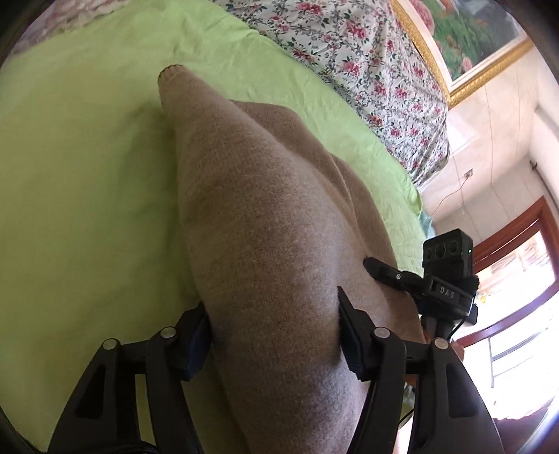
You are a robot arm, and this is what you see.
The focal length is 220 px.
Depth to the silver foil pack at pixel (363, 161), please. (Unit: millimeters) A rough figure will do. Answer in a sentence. I can't answer that: there isn't a silver foil pack in the photo.
Give the pixel coordinates of the beige knitted garment. (266, 217)
Point to the floral quilt. (356, 59)
